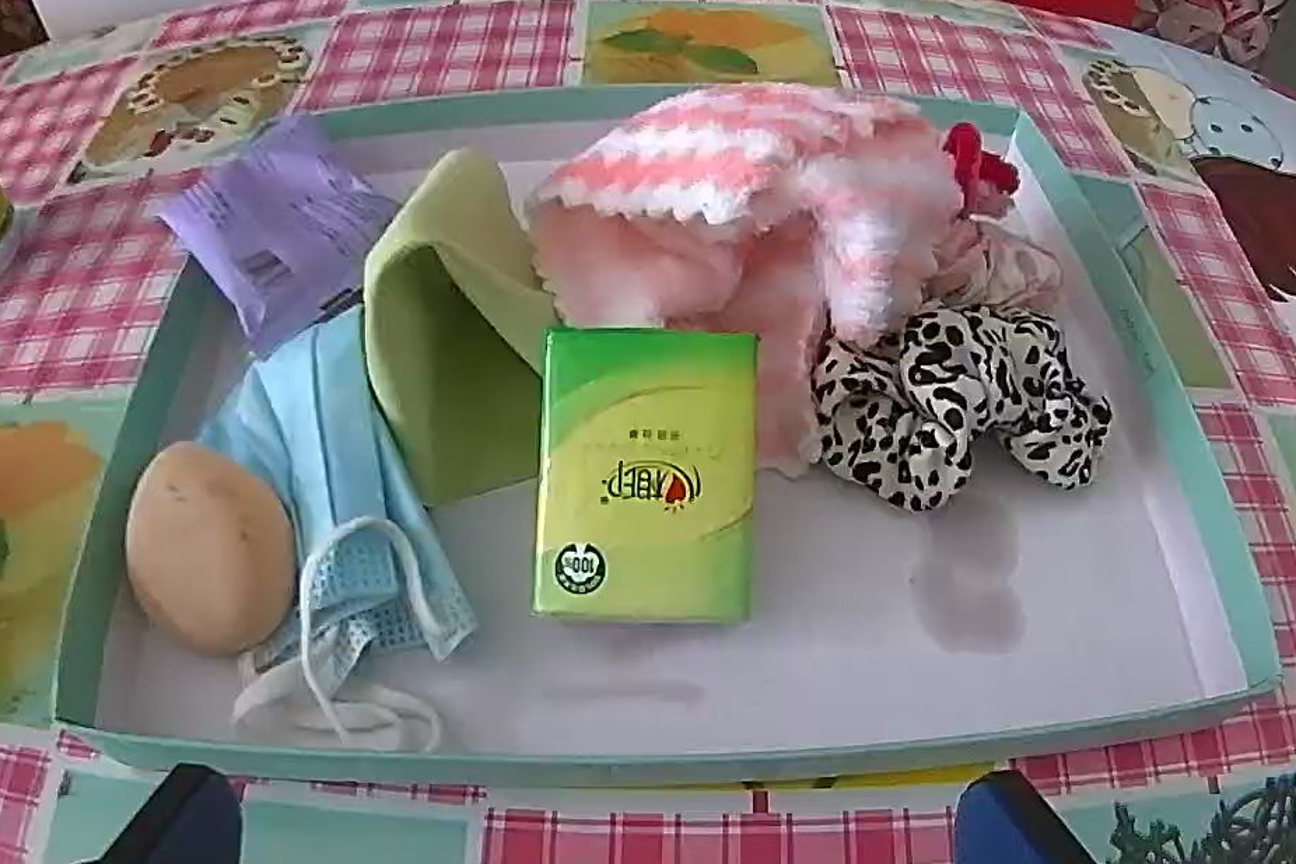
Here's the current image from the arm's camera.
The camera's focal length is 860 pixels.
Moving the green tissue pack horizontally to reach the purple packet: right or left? Left
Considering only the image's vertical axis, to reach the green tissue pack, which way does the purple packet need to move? Down
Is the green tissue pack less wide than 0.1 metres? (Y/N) Y
